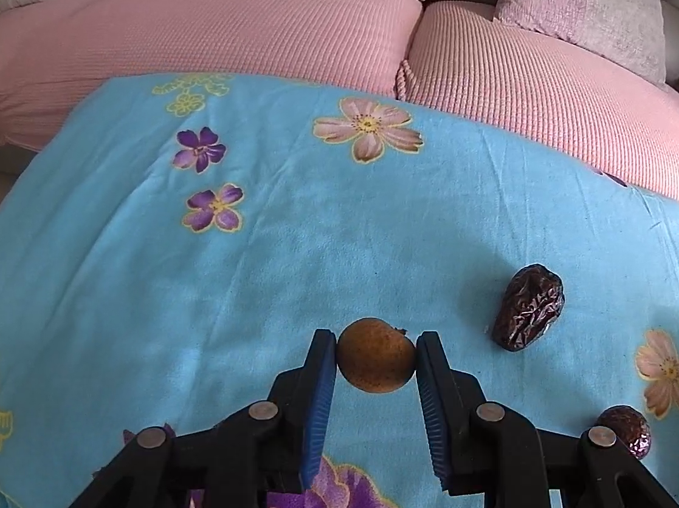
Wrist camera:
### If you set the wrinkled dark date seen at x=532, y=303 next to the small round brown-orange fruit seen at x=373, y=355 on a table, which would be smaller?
The small round brown-orange fruit.

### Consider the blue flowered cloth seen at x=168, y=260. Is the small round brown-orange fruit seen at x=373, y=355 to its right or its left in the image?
Right.

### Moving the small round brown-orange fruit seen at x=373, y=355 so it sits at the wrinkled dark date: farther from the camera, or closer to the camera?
Farther.

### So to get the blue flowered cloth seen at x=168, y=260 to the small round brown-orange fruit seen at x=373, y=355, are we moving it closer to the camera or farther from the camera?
Closer.

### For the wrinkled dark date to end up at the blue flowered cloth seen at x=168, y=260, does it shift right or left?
Left.

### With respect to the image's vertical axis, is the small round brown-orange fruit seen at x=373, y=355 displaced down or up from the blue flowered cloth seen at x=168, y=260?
Down.

